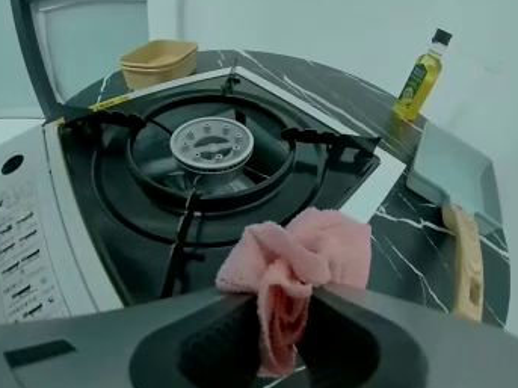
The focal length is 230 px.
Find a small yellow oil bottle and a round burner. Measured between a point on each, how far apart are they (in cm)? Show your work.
Small yellow oil bottle: at (422, 79), depth ≈ 43.0 cm
Round burner: at (210, 144), depth ≈ 19.3 cm
Offset in the image plane ≈ 39.3 cm
Depth offset = 43.0 - 19.3 = 23.7 cm
Straight-line distance = √(offset in the image plane² + depth offset²) = √(39.3² + 23.7²) = 45.9 cm
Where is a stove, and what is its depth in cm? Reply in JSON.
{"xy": [123, 206], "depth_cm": 12.4}
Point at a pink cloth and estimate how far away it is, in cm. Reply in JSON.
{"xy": [274, 261], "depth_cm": 9.8}
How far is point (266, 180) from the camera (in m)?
0.156
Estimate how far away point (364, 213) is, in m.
0.160
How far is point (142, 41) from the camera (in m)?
0.977
